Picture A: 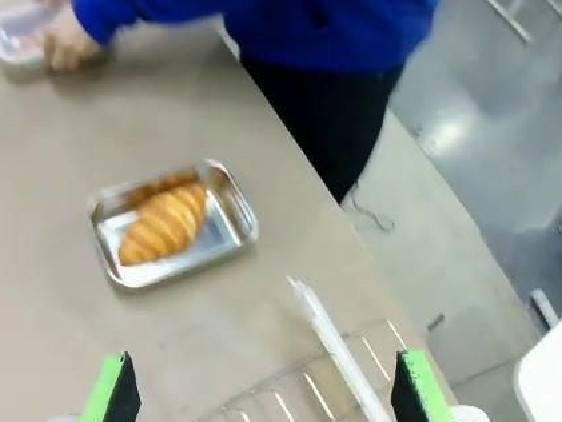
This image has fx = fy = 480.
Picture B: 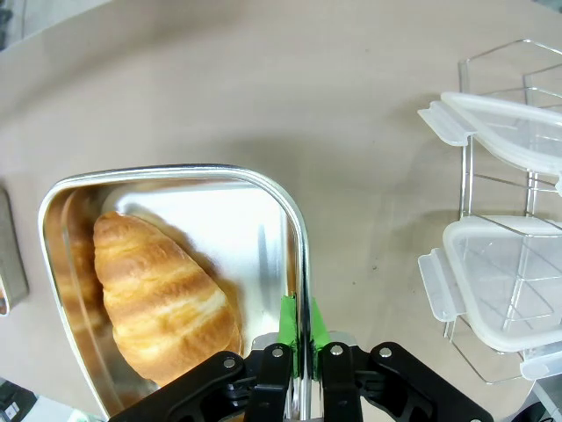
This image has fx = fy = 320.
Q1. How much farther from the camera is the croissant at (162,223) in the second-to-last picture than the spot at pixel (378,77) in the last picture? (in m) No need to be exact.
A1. 0.3 metres

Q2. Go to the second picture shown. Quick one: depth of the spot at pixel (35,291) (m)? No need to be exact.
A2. 0.4 metres

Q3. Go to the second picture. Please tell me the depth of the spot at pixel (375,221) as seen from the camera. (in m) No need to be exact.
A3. 0.3 metres

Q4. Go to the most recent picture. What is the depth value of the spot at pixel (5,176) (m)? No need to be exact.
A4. 0.3 metres

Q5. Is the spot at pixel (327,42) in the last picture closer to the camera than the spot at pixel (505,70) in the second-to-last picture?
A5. Yes

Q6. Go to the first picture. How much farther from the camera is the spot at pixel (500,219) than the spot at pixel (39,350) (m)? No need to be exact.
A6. 1.5 metres

